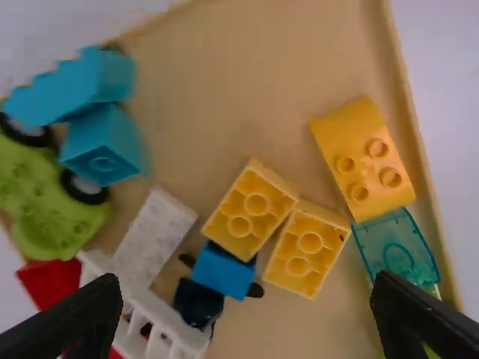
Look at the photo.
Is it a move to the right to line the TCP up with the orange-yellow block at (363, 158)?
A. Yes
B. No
A
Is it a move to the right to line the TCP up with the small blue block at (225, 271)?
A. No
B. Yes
A
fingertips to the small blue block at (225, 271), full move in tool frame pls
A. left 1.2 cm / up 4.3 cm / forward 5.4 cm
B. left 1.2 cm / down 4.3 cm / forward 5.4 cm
B
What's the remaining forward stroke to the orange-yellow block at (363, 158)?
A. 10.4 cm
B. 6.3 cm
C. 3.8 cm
B
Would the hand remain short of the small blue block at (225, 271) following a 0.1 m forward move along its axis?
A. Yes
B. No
B
